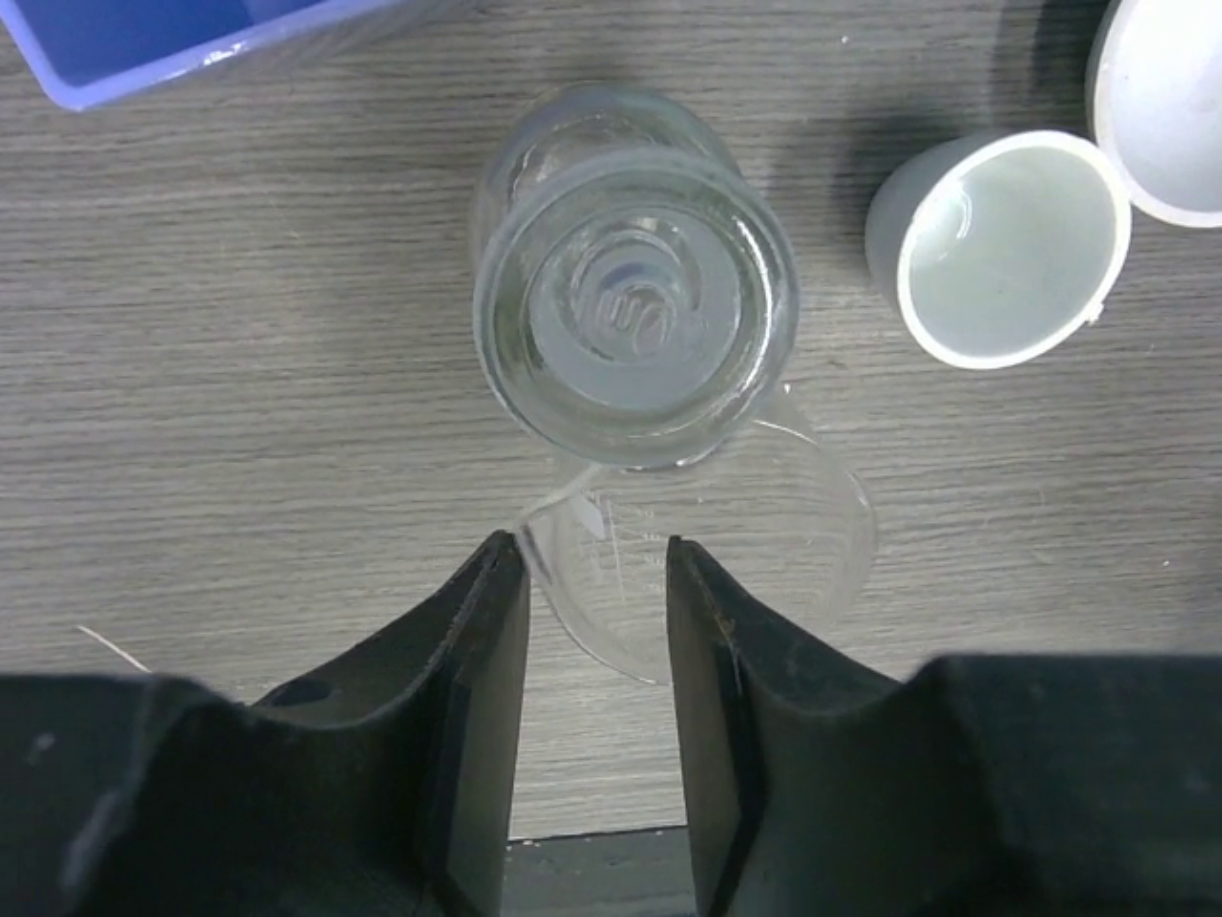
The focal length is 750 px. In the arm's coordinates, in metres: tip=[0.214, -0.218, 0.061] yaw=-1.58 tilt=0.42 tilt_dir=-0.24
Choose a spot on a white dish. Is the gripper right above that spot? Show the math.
White dish: at (1156, 67)
Where the gripper would land: (577, 446)
Error right in the image: about 0.117 m
Error up in the image: about 0.088 m
Image right, in the arm's axes = (cos(yaw), sin(yaw)) = (cos(-1.58), sin(-1.58)) = (-0.009, -1.000)
Image up, in the arm's axes = (-sin(yaw), cos(yaw)) = (1.000, -0.009)
Move = error right * image right + error up * image up = 0.117 * (-0.009, -1.000) + 0.088 * (1.000, -0.009) = (0.087, -0.118) m
New position = tip + move = (0.214, -0.218) + (0.087, -0.118) = (0.301, -0.336) m
Length of the move = sqrt(0.087^2 + (-0.118)^2) = 0.147 m
Lined up (within 0.02 m)? 0.147 >= 0.02, so no
